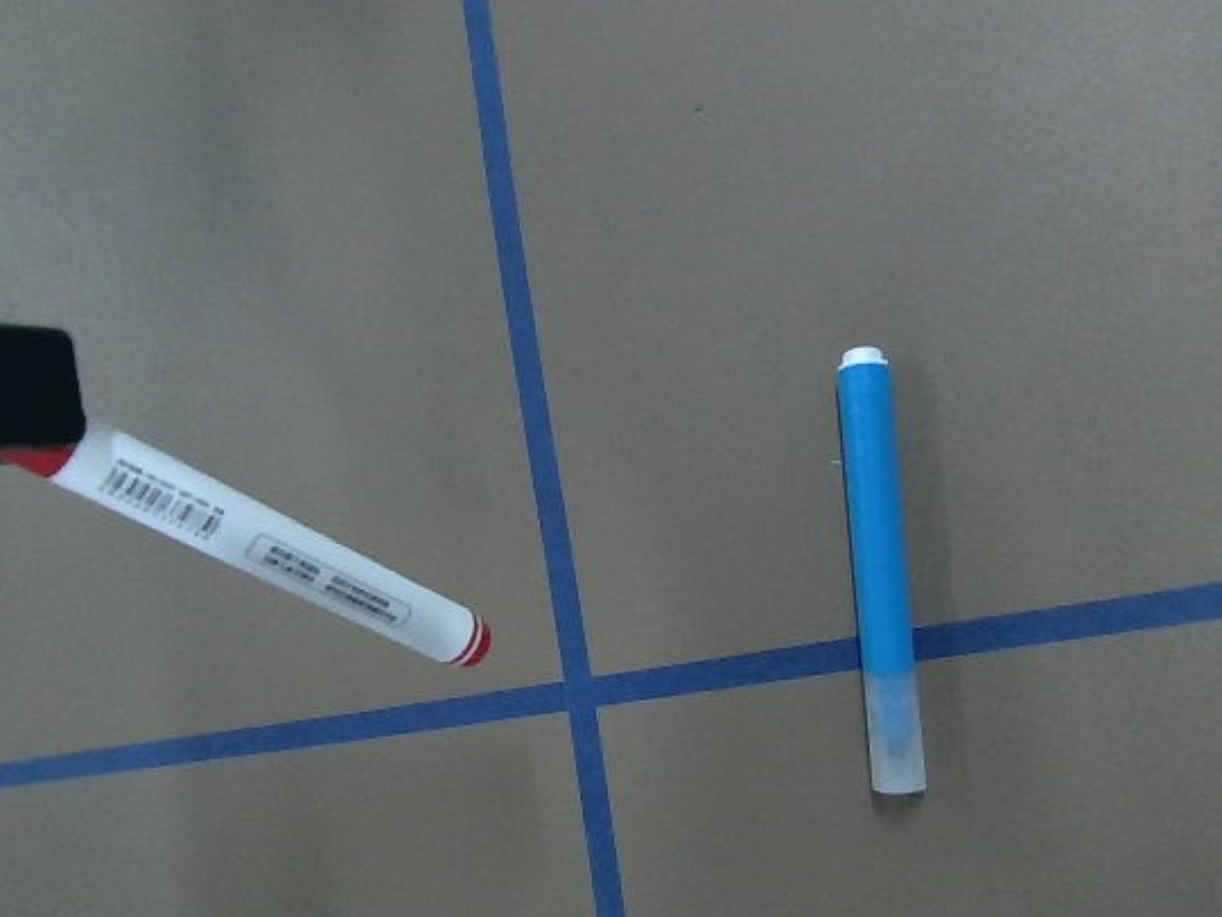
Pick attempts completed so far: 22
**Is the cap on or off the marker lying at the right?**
The cap is on the marker.

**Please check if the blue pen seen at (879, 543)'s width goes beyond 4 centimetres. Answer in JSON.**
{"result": false}

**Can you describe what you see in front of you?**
I see a plain brownish-grey surface with strips of blue tape crossing on it. A blue marker with a translucent cap lies on the right, and a white marker with red ends is on the left, next to a black part at the edge of the view.

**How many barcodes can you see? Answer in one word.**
One

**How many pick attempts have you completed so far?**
I have completed 22 pick attempts so far.

